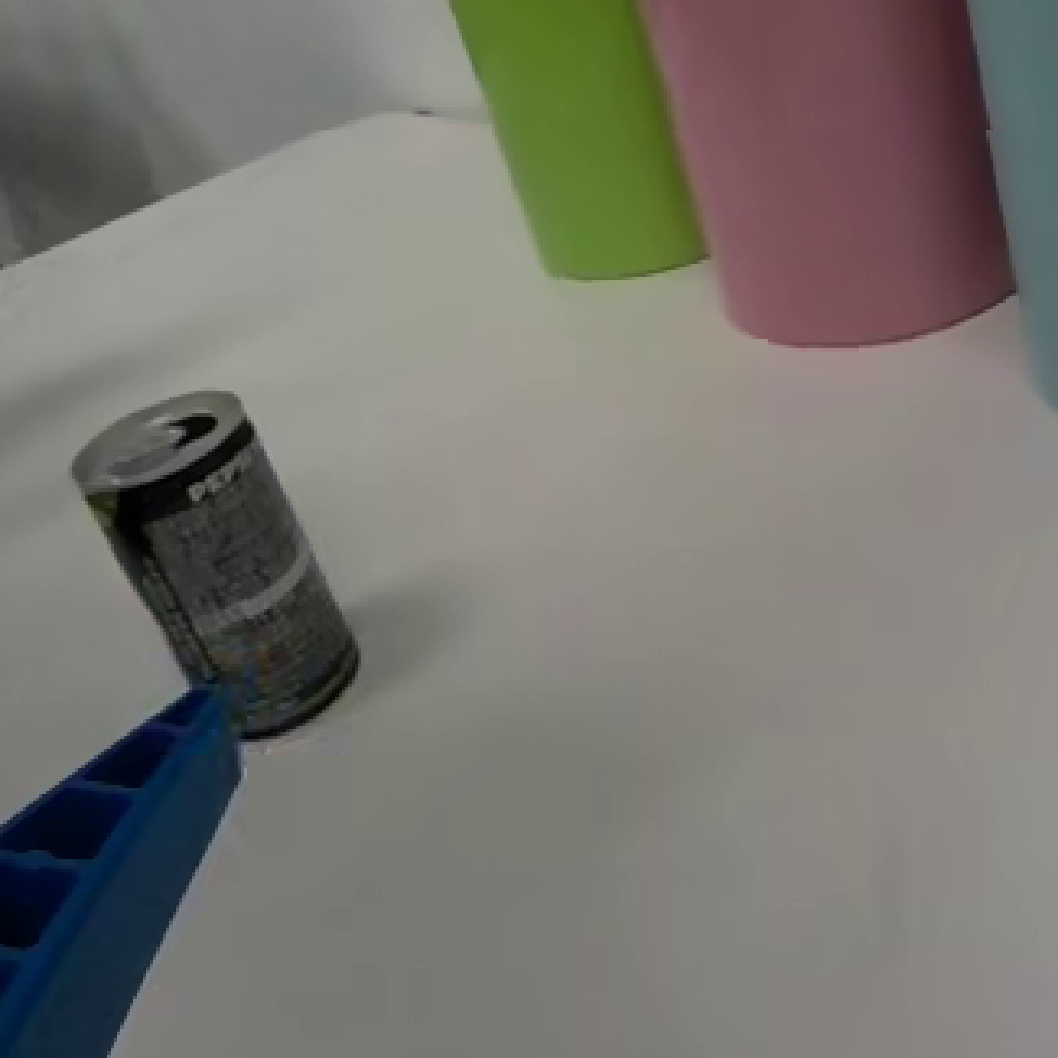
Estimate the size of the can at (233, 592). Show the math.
True size ≈ 11.0 cm
Edge pixels: (143, 412), (299, 724)
Apparent size = √((299 − 143)² + (724 − 412)²) = 349 px
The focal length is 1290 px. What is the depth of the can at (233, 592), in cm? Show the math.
Distance from the camera = focal length × true size / apparent size = 1290 × 11.0 / 349 = 40.7 cm
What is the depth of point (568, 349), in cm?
61.4
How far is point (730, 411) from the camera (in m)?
0.524
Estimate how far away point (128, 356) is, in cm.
74.9
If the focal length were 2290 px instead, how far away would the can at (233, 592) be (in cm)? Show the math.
Distance from the camera = focal length × true size / apparent size = 2290 × 11.0 / 349 = 72.2 cm
